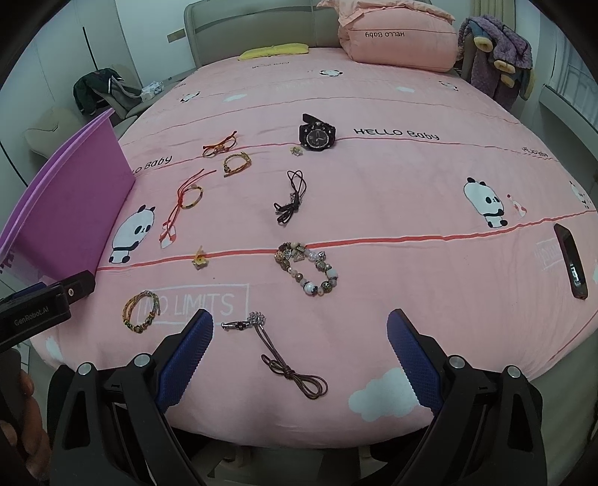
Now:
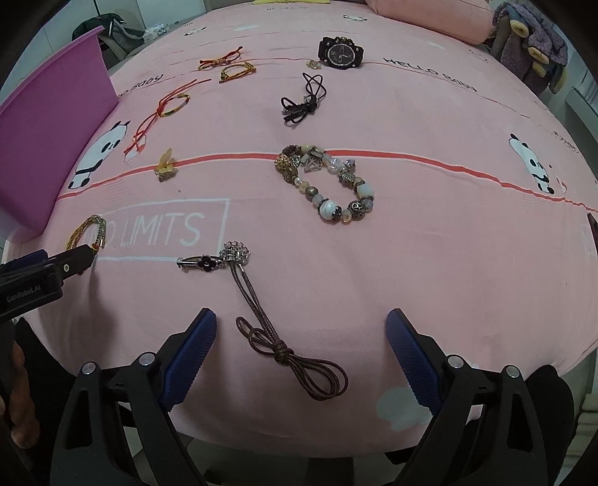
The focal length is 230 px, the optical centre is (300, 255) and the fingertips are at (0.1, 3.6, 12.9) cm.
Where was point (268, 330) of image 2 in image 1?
[279, 360]
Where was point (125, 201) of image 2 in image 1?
[171, 281]
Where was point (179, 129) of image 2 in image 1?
[201, 224]
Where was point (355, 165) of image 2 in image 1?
[325, 255]
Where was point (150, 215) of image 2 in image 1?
[195, 294]
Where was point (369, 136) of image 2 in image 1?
[336, 227]
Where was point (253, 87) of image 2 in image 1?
[252, 183]
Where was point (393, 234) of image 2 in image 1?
[350, 299]
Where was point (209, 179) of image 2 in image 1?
[233, 269]
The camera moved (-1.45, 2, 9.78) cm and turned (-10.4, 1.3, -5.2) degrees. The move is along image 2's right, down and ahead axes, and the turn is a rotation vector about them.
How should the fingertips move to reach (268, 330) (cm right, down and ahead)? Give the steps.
Match in image 1: (279, 360)
Lens distortion: too large to triangulate
Depth ≈ 11.8 cm
Right of the camera ≈ -1.7 cm
Down from the camera ≈ 4.1 cm
Offset = (right, down, depth) - fingertips = (-1.7, 4.1, 11.8) - (0.1, 3.6, 12.9) = (-1.8, 0.5, -1.1) cm
Between the fingers? yes
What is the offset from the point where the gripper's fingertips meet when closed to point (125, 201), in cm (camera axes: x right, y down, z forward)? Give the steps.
Match in image 1: (171, 281)
Lens distortion: too large to triangulate
Depth ≈ 15.3 cm
Right of the camera ≈ -15.2 cm
Down from the camera ≈ -4.7 cm
Offset = (right, down, depth) - fingertips = (-15.2, -4.7, 15.3) - (0.1, 3.6, 12.9) = (-15.3, -8.3, 2.4) cm
Between the fingers? no
